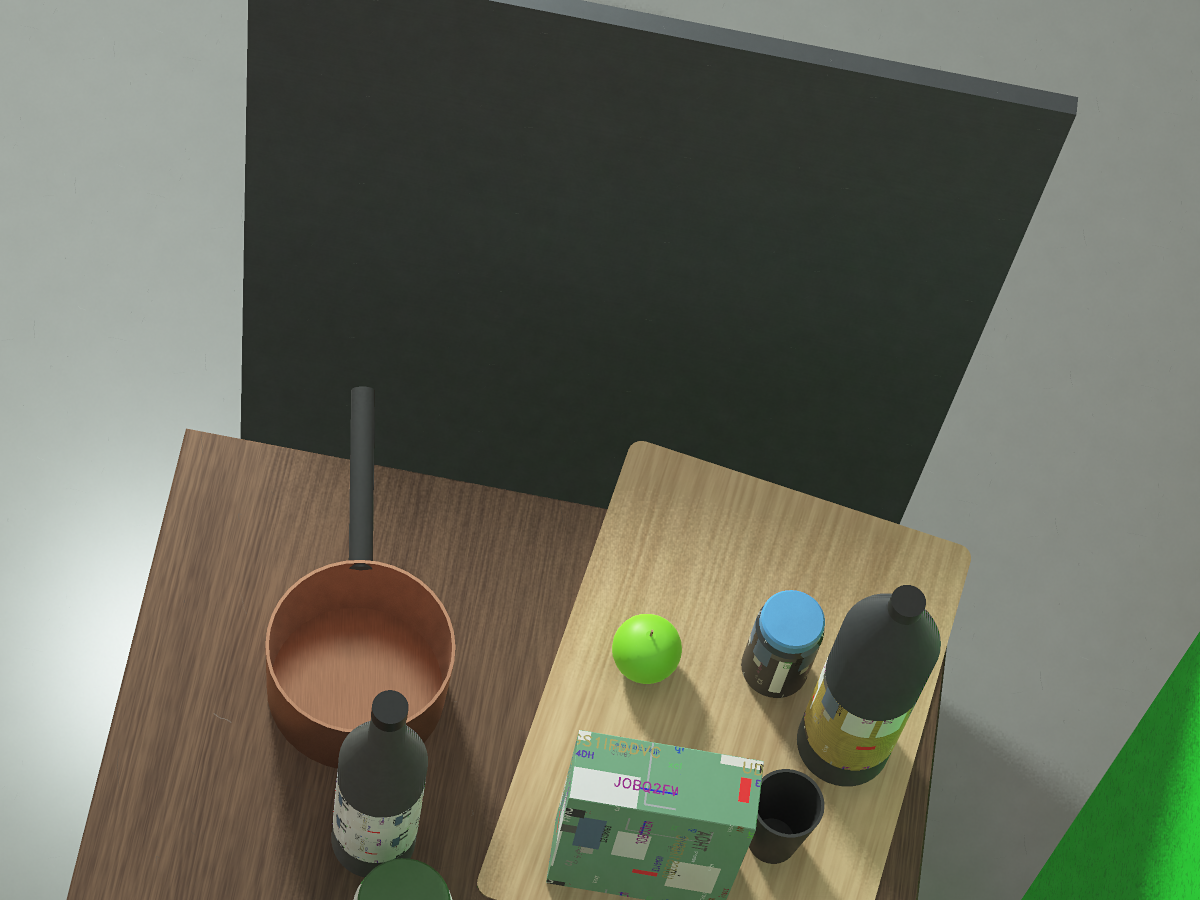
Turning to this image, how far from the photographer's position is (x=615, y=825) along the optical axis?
2.684 m

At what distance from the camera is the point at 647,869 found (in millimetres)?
2763

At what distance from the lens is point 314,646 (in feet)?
9.543

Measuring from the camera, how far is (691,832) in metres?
2.674

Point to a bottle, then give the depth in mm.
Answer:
(379,788), 2640 mm

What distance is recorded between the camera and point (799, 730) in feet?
9.543

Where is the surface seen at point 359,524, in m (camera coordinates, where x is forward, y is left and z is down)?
(2.864, 0.219, 0.068)

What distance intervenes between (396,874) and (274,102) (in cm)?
80.8

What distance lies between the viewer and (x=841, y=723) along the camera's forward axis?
9.163ft

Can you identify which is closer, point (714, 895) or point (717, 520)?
point (714, 895)

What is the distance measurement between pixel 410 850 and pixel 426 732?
0.377ft

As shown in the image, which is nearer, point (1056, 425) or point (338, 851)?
point (338, 851)

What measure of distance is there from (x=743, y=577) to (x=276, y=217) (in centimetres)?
65.0

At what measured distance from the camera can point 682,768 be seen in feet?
8.755

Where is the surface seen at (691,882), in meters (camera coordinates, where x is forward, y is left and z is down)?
(2.776, -0.081, 0.382)

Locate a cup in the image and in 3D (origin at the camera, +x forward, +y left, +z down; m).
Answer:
(785, 814), at (2.864, -0.169, 0.332)

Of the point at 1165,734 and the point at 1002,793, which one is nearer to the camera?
the point at 1165,734

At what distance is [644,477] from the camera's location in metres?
3.031

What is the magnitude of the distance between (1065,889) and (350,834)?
1058 millimetres
